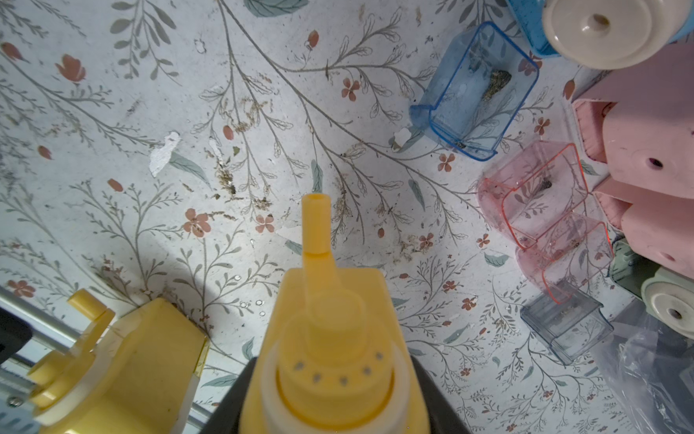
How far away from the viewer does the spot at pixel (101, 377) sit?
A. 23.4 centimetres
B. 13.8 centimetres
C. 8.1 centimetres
B
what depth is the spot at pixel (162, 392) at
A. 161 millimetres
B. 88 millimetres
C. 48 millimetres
A
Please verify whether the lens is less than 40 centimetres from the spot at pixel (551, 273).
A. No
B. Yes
B
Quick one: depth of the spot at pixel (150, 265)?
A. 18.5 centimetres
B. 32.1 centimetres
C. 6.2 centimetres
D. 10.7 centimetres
A
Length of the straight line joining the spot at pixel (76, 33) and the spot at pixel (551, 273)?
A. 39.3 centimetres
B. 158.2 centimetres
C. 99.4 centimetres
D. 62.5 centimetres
A
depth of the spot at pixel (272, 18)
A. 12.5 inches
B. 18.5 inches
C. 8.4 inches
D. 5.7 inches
D
